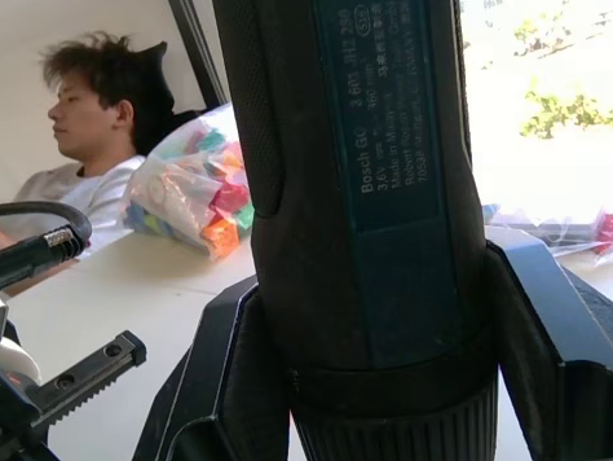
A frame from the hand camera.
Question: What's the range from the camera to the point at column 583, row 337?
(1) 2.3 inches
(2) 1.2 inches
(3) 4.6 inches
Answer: 1

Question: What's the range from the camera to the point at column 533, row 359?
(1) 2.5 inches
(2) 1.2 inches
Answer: 1

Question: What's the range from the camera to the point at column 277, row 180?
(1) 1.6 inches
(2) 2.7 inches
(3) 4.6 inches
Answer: 2

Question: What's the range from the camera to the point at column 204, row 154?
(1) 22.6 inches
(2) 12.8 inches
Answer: 1

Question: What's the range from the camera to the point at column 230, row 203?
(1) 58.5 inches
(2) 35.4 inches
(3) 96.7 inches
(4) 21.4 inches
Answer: 4

